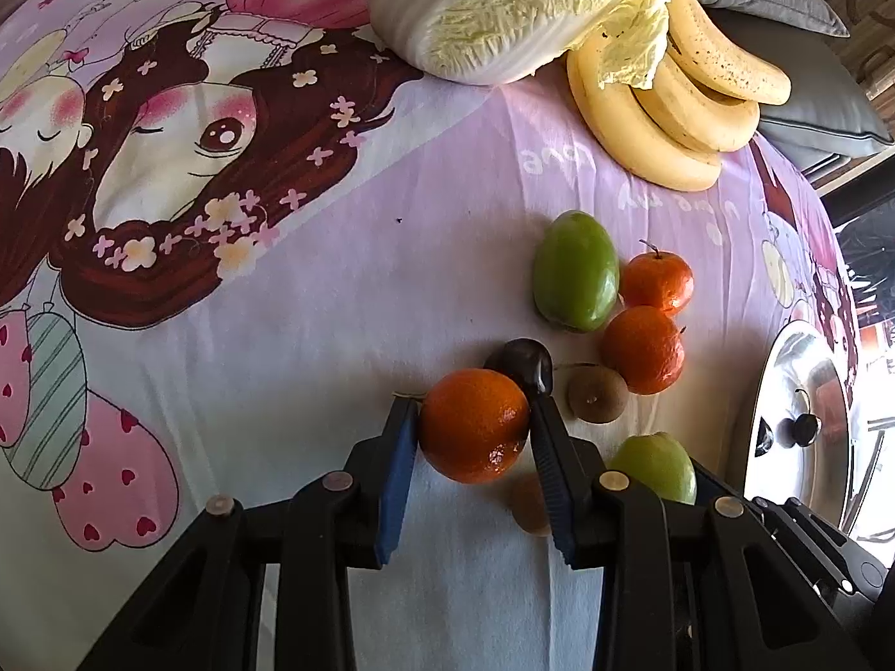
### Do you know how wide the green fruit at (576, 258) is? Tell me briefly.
Close to 3.6 centimeters.

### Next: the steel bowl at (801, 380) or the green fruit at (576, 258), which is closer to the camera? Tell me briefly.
the green fruit

